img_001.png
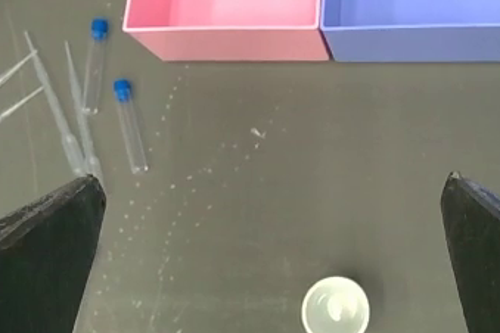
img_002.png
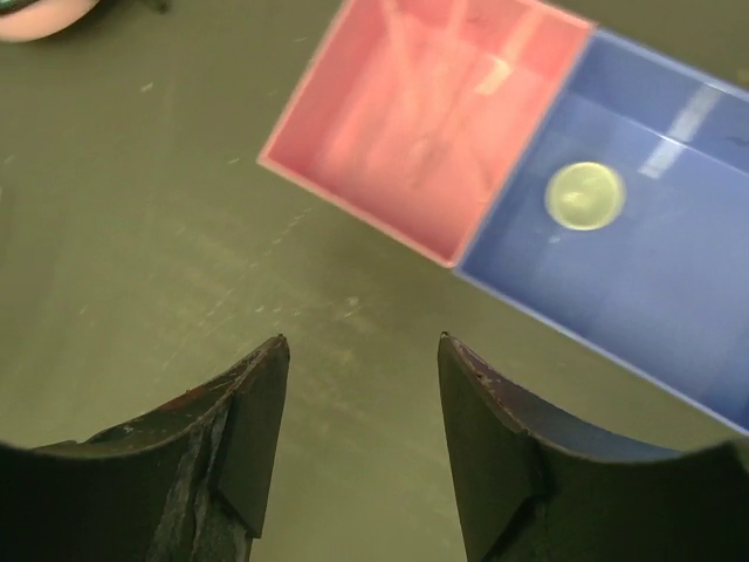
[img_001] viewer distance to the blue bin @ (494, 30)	0.39 metres
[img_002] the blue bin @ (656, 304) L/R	Right
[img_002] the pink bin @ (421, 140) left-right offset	Right by 0.04 metres
